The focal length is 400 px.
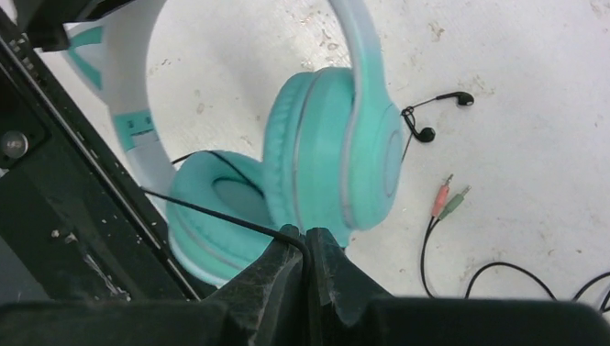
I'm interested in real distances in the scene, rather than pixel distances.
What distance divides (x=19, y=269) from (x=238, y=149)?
296 millimetres

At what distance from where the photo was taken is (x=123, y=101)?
0.252m

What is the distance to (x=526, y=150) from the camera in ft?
1.325

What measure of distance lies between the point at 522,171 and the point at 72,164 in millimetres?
486

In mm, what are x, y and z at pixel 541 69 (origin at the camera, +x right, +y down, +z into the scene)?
(239, -105, 397)

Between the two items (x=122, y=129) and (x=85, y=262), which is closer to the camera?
(x=122, y=129)

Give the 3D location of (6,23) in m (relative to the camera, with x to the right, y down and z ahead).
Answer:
(-0.329, -0.165, 0.443)

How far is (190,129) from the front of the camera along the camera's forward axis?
432 mm

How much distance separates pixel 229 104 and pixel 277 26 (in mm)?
95

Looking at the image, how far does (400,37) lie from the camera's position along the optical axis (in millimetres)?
406

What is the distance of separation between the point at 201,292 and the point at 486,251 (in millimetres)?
315

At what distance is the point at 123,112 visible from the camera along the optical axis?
0.253 m

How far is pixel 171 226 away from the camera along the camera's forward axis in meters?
0.227

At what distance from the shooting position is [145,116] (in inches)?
10.35

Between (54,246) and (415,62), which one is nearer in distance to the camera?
(415,62)

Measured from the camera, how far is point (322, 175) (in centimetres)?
17.8

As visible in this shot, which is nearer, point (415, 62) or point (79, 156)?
point (415, 62)

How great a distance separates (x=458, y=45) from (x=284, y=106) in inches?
11.45

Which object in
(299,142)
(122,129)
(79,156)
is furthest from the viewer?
(79,156)

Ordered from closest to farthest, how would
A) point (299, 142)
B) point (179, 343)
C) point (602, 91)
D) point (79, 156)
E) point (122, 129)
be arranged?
point (179, 343)
point (299, 142)
point (122, 129)
point (602, 91)
point (79, 156)

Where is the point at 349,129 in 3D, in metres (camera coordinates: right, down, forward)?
(0.020, -0.019, 0.176)

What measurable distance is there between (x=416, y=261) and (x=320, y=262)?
0.350 meters

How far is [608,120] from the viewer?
1.294 feet
